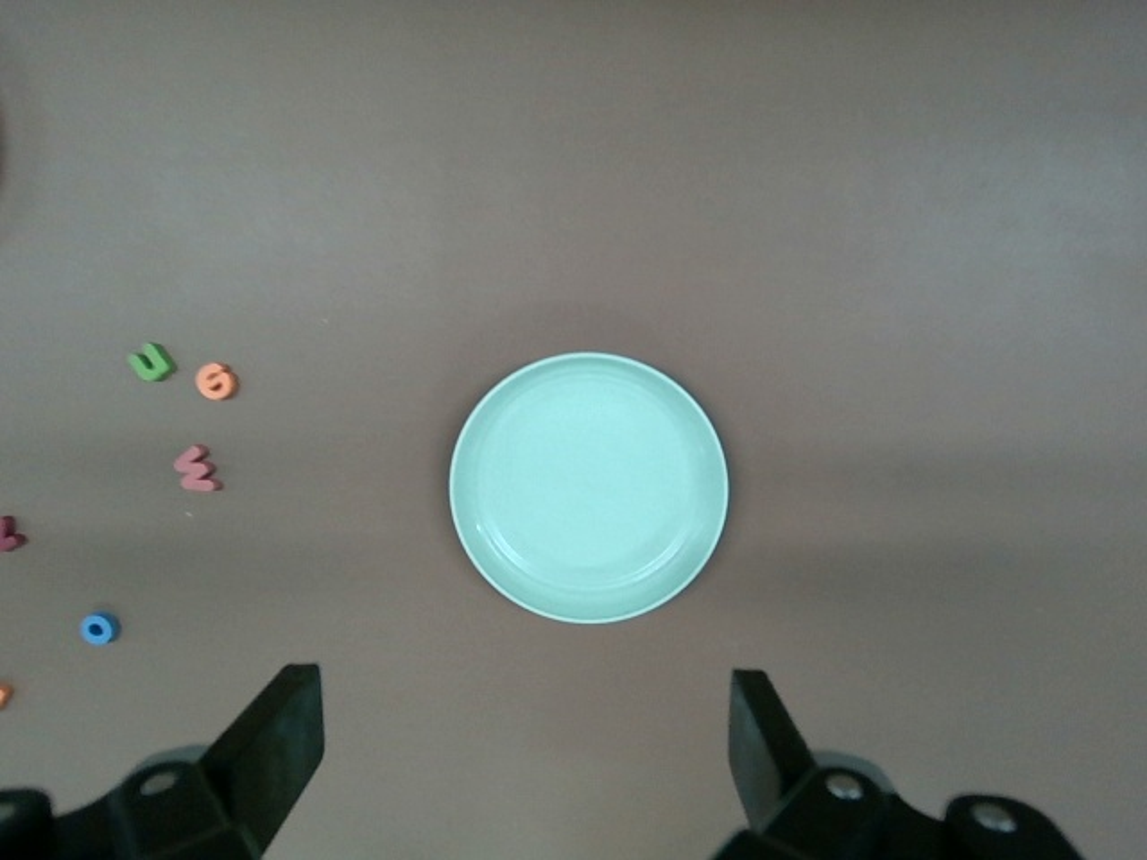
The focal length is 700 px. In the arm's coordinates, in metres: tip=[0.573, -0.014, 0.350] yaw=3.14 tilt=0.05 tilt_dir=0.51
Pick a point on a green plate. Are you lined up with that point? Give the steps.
Green plate: at (590, 486)
Spot straight below the gripper: (580, 447)
Offset right in the image: about 0.006 m
Offset up in the image: about -0.029 m
Image right, in the arm's axes = (cos(yaw), sin(yaw)) = (cos(3.14), sin(3.14)) = (-1.000, 0.002)
Image up, in the arm's axes = (-sin(yaw), cos(yaw)) = (-0.002, -1.000)
Move = offset right * image right + offset up * image up = 0.006 * (-1.000, 0.002) + (-0.029) * (-0.002, -1.000) = (-0.006, 0.029) m
Target = tip + move = (0.573, -0.014) + (-0.006, 0.029) = (0.567, 0.015) m
Length of the move = sqrt((-0.006)^2 + 0.029^2) = 0.030 m
Lined up (within 0.02 m)? 0.030 >= 0.02, so no
